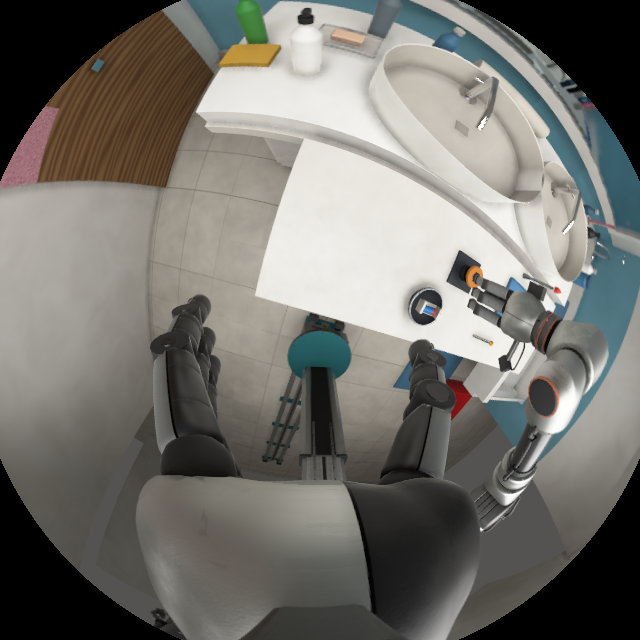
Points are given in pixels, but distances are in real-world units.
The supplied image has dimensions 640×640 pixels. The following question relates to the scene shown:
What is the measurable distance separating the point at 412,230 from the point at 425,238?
0.047 metres

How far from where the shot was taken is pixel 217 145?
3.158ft

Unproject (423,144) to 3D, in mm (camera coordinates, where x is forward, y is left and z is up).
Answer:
(326, -241, 409)

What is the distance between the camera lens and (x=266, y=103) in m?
0.328

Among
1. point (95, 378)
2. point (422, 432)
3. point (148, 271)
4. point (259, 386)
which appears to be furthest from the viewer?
point (259, 386)

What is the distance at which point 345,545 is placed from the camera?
0.054 feet

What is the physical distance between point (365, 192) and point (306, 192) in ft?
0.486

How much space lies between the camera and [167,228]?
1.182 m

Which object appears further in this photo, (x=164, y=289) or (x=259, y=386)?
(x=259, y=386)

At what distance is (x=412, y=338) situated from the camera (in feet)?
2.105

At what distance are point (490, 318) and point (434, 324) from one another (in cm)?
37.7

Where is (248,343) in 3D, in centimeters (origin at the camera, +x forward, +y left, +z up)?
(161.7, 57.5, -18.9)

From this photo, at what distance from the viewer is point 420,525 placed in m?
0.020

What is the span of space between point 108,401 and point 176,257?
1.300 m

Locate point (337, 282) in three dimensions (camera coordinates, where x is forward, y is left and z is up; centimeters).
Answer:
(55.6, -4.7, 10.0)

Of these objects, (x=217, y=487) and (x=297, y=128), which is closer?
(x=217, y=487)

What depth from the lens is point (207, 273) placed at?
1359mm

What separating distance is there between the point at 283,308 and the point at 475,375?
1.674 meters

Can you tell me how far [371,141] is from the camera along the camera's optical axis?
0.391m

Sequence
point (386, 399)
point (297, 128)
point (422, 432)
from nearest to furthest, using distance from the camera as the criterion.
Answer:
point (422, 432), point (297, 128), point (386, 399)

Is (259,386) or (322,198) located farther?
(259,386)

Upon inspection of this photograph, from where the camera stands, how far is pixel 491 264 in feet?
1.757

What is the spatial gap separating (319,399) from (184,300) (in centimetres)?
127.3
